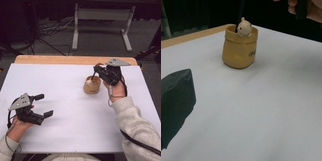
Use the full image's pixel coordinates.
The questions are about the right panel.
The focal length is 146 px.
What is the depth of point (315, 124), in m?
0.22
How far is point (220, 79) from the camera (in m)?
0.29
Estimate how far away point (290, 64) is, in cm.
37.9
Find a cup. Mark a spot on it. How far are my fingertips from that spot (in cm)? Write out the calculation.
Where the fingertips would meet: pixel (268, 88), depth ~ 11.2 cm
Cup: pixel (241, 47), depth ~ 30.2 cm
Ahead = object depth - fingertip depth = 30.2 - 11.2 = 19.0 cm
Right of the fingertips ~ -3.8 cm
Down from the fingertips ~ -7.5 cm
Straight-line distance = sqrt(ahead**2 + right**2 + down**2) = sqrt(19.0**2 + (-3.8)**2 + (-7.5)**2) = 20.8 cm
